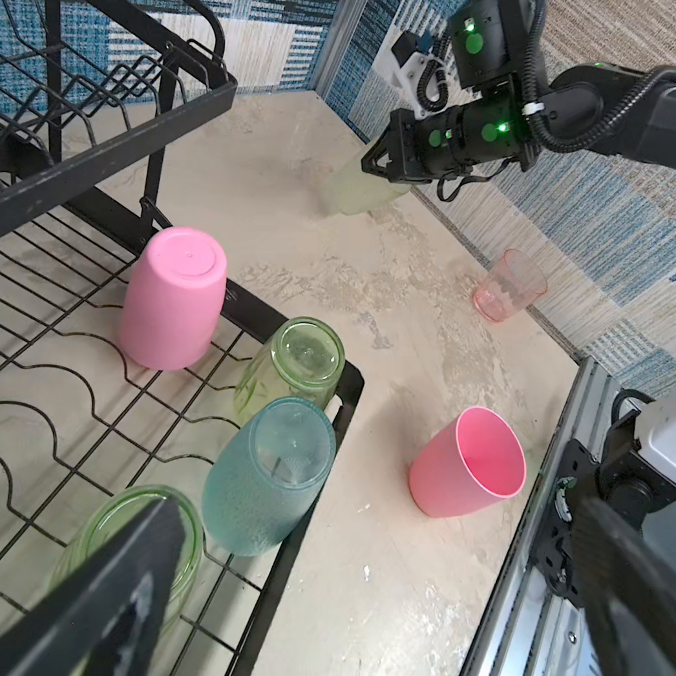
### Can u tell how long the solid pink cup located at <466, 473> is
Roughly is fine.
12 cm end to end.

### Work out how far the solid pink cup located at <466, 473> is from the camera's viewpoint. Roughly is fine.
Looks like 38 cm.

